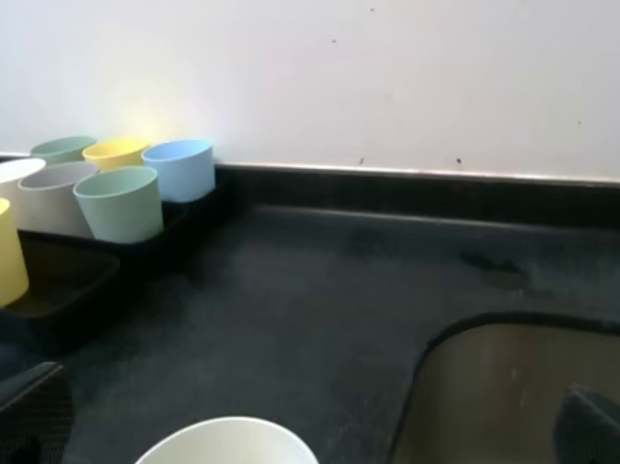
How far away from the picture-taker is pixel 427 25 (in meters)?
0.445

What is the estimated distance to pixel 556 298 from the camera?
0.367 m

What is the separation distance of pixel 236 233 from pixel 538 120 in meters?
0.311

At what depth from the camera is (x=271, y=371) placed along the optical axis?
0.336 metres

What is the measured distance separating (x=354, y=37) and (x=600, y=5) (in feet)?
0.679

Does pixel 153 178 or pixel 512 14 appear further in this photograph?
pixel 153 178

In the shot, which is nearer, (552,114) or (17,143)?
(552,114)

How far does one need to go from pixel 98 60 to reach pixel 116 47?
1.33 inches

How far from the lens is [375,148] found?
1.690 feet

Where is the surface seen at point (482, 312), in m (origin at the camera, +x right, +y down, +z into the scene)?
(0.126, 0.059, 0.365)

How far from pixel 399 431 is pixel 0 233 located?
359 millimetres

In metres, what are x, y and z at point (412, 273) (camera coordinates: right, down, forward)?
(0.086, 0.035, 0.420)

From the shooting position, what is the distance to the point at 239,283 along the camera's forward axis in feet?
1.431

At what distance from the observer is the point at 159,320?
0.402 metres

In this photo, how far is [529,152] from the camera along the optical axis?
0.462 m

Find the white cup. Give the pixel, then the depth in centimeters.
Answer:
(221,458), 18.8 centimeters

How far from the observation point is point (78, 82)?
0.617m

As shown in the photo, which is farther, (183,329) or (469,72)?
(469,72)
